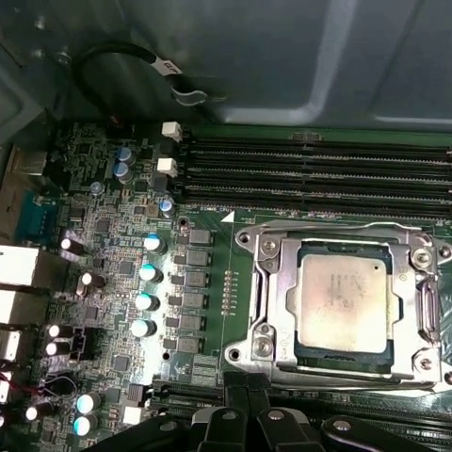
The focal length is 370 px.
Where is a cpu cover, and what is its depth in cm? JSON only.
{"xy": [280, 283], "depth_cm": 17.3}
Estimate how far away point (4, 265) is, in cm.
16.5
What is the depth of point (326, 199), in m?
0.184
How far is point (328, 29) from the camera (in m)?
0.140
